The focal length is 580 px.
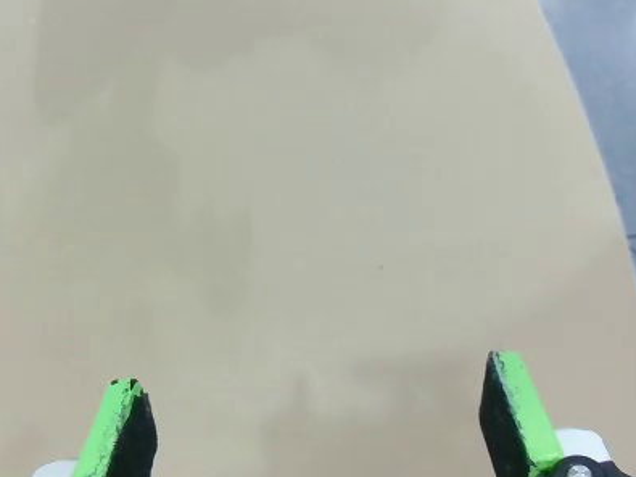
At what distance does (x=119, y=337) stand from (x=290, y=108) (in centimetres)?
19.1

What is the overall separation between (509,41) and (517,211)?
137mm

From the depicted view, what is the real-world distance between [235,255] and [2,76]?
0.815 ft

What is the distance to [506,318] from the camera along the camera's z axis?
0.357 m

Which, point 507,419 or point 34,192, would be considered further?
point 34,192

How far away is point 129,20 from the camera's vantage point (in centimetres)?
42.3

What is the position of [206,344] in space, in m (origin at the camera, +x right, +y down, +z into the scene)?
(-0.068, 0.065, 0.352)

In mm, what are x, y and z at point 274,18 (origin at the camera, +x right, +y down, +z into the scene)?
(-31, -166, 421)

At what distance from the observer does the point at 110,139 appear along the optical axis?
392 millimetres

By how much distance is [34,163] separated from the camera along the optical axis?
0.387 metres

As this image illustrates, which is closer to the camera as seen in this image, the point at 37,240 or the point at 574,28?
the point at 37,240

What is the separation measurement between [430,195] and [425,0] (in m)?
0.164

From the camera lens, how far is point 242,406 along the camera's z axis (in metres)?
0.342

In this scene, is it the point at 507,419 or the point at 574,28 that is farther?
the point at 574,28

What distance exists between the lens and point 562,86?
15.85 inches

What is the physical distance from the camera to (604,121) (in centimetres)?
110.5

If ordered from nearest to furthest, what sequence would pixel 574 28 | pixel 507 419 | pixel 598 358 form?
pixel 507 419 < pixel 598 358 < pixel 574 28

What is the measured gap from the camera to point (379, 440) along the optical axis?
0.338m

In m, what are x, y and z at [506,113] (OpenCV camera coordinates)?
(0.134, -0.088, 0.394)

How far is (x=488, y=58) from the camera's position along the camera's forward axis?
407 millimetres

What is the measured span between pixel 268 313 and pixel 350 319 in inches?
2.00

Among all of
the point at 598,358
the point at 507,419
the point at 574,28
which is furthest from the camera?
the point at 574,28

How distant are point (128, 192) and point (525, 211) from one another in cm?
26.7
